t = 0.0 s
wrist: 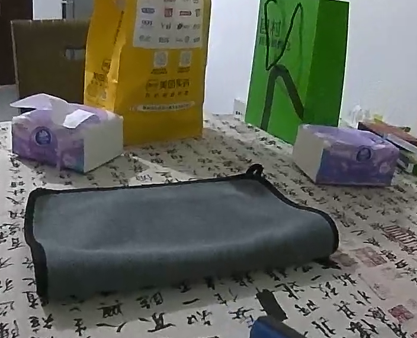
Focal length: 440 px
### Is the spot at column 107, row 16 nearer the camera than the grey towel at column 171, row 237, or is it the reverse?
The grey towel at column 171, row 237.

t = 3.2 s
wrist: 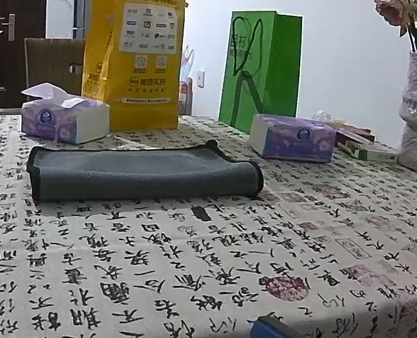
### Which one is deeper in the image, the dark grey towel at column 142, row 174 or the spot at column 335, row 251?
The dark grey towel at column 142, row 174.

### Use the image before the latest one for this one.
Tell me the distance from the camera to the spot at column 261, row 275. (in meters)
0.400 meters.

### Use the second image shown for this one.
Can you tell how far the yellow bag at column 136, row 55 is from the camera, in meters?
0.807 meters.

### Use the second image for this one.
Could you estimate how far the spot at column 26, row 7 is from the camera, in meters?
4.450 meters.

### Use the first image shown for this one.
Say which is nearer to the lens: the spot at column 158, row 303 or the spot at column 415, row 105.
The spot at column 158, row 303.

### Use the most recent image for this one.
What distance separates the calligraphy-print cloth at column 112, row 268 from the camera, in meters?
0.365 meters.

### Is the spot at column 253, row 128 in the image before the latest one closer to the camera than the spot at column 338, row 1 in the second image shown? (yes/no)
Yes.

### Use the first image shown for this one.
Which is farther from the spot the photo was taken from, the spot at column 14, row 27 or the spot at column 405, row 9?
The spot at column 14, row 27.

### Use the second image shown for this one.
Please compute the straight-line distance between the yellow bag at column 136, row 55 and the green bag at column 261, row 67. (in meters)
0.272 meters.

